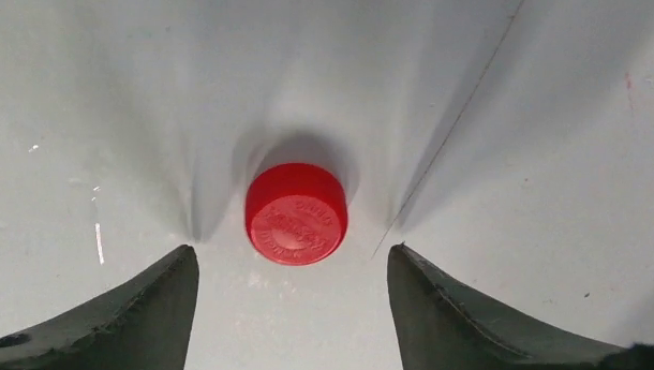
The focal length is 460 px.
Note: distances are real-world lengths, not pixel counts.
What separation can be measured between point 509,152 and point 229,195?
8.6cm

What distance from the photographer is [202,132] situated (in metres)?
0.13

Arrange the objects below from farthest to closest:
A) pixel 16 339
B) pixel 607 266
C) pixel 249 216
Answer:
pixel 607 266 → pixel 249 216 → pixel 16 339

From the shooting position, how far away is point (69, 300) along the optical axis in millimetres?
162

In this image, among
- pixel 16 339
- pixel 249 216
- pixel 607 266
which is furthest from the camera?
pixel 607 266

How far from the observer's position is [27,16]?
0.11 m

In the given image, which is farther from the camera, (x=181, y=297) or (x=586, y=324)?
(x=586, y=324)

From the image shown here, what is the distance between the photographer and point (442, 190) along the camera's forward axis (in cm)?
14.8

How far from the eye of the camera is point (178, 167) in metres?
0.14

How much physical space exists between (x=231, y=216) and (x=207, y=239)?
0.043 ft

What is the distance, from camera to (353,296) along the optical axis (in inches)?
6.71

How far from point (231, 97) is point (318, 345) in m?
0.11

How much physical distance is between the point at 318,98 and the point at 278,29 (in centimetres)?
2.1

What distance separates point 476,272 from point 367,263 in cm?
4.0

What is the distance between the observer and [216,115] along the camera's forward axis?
129 millimetres

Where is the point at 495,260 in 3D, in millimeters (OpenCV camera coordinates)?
(59, 26, 166)

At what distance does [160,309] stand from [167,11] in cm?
7.3

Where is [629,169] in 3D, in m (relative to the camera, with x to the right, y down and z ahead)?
(0.093, -0.005, 0.149)

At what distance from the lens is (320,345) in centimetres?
18.4

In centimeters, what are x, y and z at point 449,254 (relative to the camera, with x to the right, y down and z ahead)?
(4.2, 2.4, 16.3)

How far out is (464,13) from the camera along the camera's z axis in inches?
4.71

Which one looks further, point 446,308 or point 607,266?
point 607,266

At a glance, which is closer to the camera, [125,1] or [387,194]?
[125,1]
